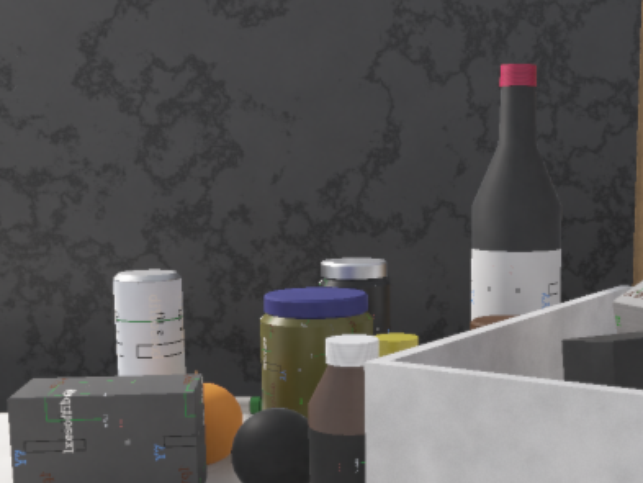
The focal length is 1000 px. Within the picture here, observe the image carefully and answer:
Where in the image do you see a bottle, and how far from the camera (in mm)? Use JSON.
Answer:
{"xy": [339, 449], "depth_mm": 549}

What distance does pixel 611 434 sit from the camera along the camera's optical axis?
17.06 inches

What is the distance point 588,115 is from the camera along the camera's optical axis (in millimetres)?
1228

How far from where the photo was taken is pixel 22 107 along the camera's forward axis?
3.757ft

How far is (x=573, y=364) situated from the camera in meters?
0.51

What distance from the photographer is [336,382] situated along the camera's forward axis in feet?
1.82

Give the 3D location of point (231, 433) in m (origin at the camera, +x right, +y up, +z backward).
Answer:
(-0.065, -0.140, -0.730)

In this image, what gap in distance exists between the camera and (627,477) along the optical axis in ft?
1.41

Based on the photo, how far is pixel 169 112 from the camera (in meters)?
1.17

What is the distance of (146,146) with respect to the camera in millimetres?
1164

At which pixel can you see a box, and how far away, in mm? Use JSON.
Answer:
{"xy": [108, 442], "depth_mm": 648}

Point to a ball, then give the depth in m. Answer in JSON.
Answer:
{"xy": [272, 452], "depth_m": 0.636}
